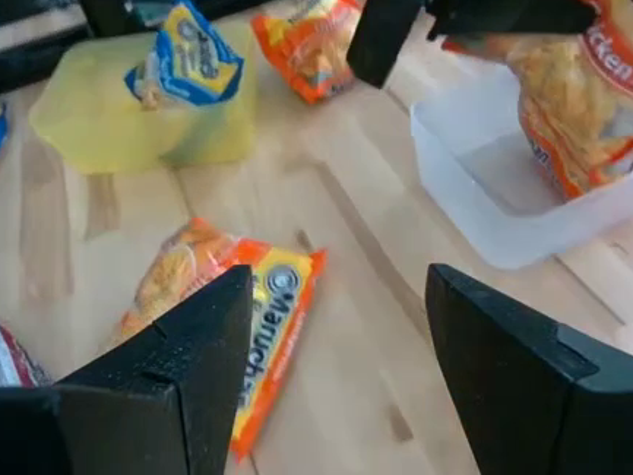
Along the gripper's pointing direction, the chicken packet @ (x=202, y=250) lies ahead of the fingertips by 7 inches.
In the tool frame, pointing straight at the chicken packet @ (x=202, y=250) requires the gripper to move down.
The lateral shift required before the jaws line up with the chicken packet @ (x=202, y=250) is 3 inches to the left.
